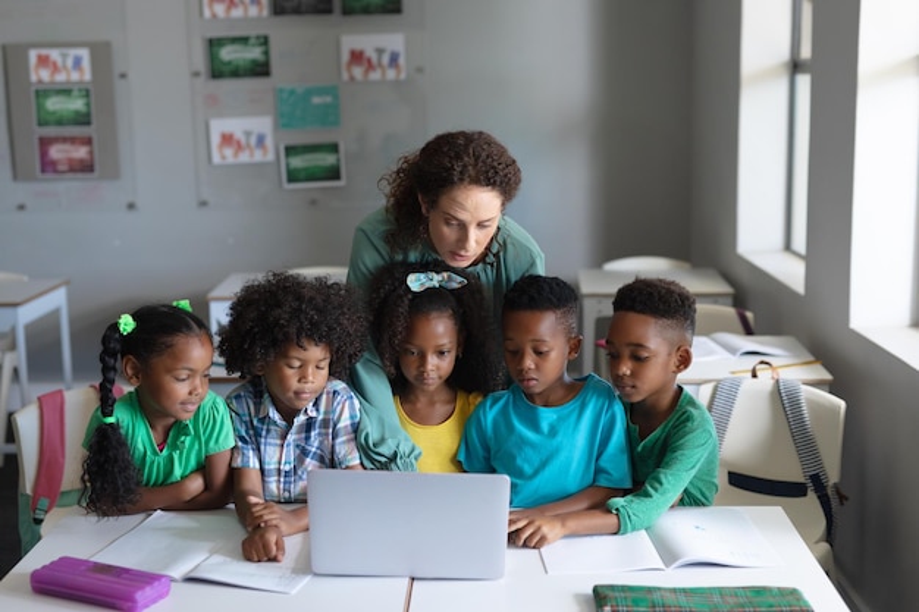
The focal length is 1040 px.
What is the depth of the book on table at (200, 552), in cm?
176.4
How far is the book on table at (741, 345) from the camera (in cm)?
316.6
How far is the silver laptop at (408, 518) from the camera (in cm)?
161.5
